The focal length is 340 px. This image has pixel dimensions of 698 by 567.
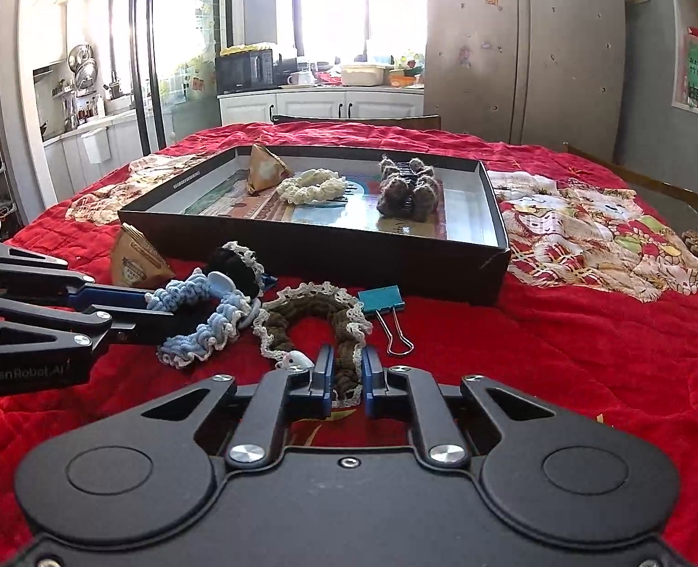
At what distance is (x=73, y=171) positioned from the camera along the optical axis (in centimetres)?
254.9

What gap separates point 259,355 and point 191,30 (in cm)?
246.8

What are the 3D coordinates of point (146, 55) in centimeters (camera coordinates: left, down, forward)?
(116.0, -128.7, 135.0)

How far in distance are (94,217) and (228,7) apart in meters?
2.46

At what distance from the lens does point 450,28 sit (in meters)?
1.07

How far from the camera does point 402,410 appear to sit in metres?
0.09

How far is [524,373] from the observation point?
160 millimetres

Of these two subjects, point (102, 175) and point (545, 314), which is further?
point (102, 175)

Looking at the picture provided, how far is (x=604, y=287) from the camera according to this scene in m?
0.22

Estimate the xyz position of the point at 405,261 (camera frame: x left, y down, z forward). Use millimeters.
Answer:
(-35, -14, 206)

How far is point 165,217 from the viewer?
0.789ft

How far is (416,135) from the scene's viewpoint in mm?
596

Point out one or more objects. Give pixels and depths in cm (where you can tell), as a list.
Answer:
- brown lace-edged scrunchie [314,325]
- black tray [488,263]: 19.2 cm
- small white charm [296,361]
- blue binder clip [381,299]: 20.7 cm

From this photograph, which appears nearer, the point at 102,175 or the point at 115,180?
the point at 115,180

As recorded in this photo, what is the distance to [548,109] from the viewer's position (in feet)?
3.70

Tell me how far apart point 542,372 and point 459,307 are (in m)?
0.07

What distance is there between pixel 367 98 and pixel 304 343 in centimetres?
184.6

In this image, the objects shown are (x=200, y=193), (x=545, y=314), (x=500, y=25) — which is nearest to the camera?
(x=545, y=314)
